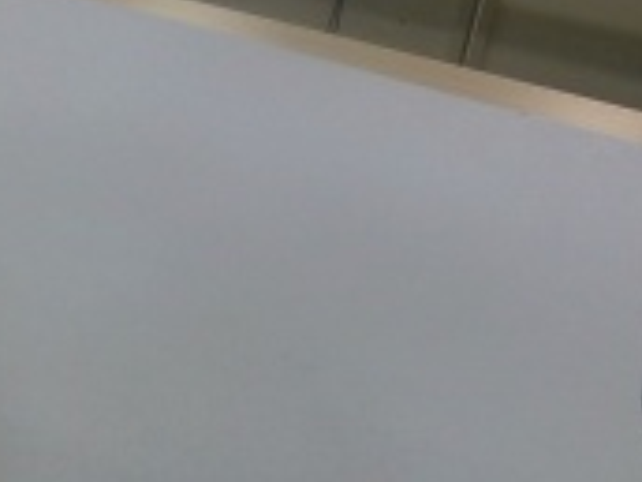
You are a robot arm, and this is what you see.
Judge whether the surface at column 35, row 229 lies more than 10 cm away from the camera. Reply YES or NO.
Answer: YES
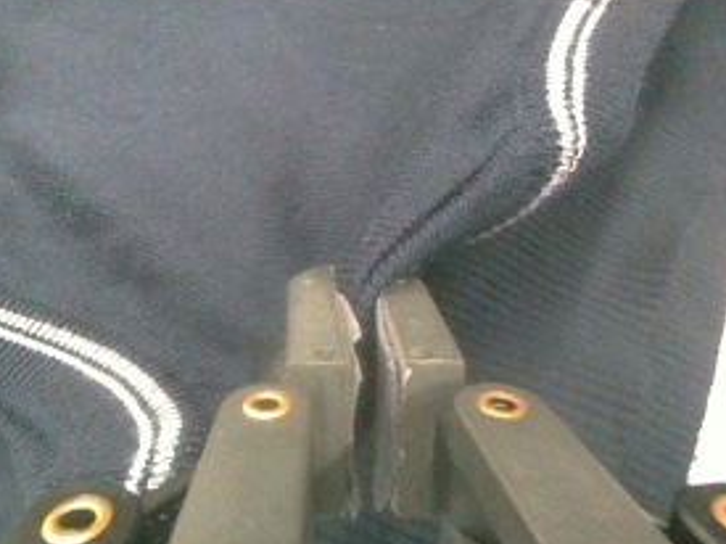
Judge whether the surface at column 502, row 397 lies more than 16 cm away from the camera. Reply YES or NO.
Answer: NO
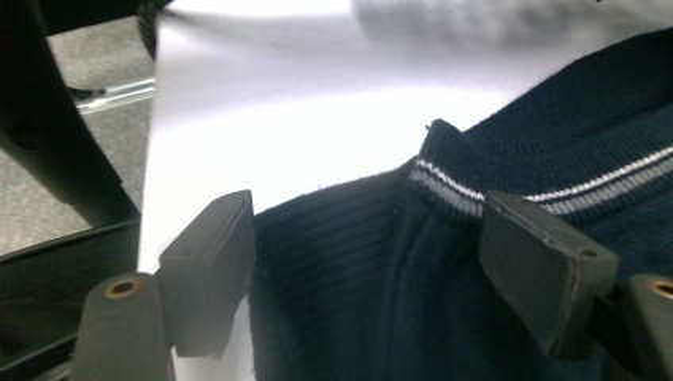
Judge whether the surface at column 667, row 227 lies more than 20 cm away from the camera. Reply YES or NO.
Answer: NO
